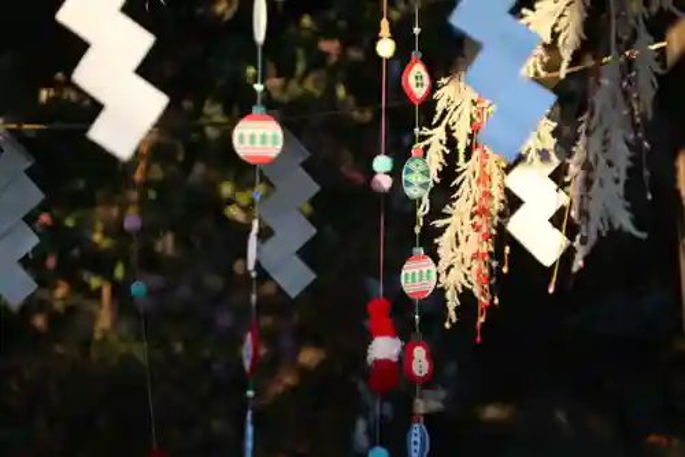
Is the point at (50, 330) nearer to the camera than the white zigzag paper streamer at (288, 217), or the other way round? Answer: the white zigzag paper streamer at (288, 217)
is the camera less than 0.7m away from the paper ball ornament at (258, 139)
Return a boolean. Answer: false
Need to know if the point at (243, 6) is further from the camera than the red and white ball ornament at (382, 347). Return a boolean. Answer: true
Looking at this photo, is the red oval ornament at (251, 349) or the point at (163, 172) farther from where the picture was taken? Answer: the point at (163, 172)
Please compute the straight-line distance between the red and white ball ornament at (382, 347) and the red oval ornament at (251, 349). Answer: 0.15m
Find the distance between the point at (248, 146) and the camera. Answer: 1.34m
